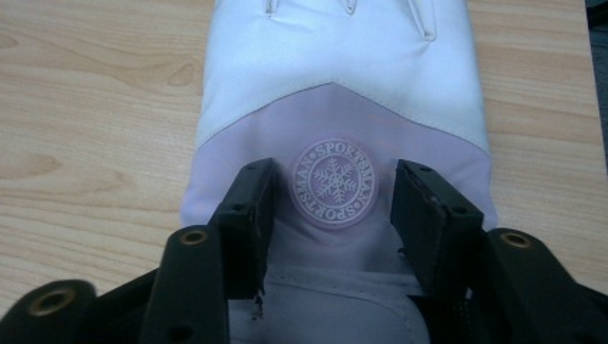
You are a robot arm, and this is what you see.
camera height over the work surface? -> 12 cm.
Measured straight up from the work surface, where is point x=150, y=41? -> 0 cm.
